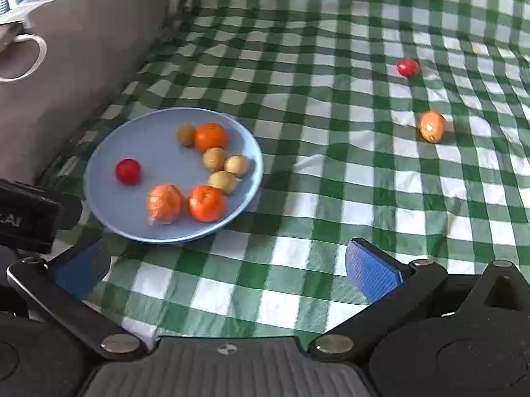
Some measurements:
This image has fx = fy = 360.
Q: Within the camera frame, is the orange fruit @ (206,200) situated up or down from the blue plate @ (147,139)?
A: Down
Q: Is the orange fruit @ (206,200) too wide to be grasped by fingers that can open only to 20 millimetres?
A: Yes
